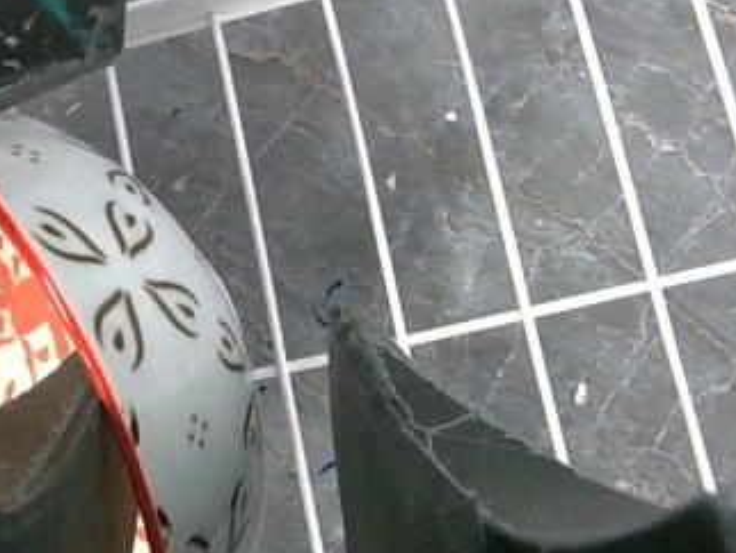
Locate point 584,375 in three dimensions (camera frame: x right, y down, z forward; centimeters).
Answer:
(5.4, 2.5, 23.7)

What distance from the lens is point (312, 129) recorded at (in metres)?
0.245

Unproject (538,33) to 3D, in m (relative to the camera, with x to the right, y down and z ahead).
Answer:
(0.046, -0.067, 0.249)

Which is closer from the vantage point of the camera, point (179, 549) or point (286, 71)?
point (179, 549)

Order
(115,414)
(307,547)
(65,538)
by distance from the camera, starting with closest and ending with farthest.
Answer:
(65,538)
(115,414)
(307,547)

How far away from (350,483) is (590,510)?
0.056 meters

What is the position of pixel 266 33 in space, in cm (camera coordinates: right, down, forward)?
(-2.9, -6.9, 24.9)

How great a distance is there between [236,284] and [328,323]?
0.027 meters

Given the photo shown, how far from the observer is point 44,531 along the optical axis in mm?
71

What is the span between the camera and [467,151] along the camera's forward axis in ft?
0.803

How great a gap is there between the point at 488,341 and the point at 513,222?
0.032 m

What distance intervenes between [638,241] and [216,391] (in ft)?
0.484

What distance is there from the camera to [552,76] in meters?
0.247

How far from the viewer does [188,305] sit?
0.126 meters

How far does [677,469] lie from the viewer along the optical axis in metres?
0.234

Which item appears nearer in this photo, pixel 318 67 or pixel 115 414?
pixel 115 414

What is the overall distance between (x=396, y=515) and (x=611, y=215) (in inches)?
6.68

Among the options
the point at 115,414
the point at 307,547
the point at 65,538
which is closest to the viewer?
the point at 65,538

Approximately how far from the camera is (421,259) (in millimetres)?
241

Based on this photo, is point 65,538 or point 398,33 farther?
point 398,33

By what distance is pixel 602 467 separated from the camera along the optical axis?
0.234 meters

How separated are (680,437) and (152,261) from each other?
0.160 meters

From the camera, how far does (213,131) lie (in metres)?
0.246
